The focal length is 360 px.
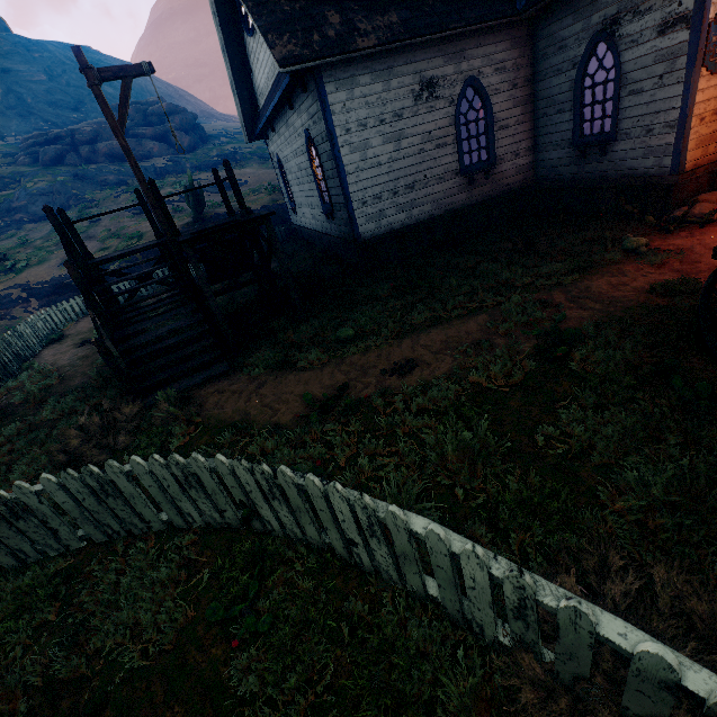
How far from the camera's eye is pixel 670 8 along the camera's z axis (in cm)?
675

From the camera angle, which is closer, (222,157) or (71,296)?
(71,296)

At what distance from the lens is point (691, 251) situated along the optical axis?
6.57 metres

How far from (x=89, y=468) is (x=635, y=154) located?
38.1ft

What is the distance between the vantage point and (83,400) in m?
7.58

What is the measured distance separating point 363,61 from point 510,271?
600 centimetres

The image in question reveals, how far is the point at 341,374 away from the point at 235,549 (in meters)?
3.08

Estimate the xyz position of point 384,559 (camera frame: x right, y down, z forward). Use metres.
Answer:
(0.19, 1.49, 2.66)

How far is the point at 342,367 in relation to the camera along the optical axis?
6028 millimetres

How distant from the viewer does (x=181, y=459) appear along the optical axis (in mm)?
3316

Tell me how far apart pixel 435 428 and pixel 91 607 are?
374cm

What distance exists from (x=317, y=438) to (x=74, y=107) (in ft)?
225

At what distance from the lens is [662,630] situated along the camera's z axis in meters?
2.03

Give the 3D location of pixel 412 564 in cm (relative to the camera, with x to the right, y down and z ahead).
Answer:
(37, 139, 243)

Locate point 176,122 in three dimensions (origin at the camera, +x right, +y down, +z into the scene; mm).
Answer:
(-20646, -26744, 40836)

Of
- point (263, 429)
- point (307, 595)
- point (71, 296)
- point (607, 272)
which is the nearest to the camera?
point (307, 595)

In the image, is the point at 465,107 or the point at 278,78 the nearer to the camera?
the point at 278,78

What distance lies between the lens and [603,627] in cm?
160

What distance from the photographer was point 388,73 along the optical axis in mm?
8627

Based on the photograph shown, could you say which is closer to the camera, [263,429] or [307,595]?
[307,595]

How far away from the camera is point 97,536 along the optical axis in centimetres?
396

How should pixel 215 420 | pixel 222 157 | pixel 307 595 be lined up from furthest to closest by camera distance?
pixel 222 157, pixel 215 420, pixel 307 595

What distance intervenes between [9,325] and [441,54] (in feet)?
72.5
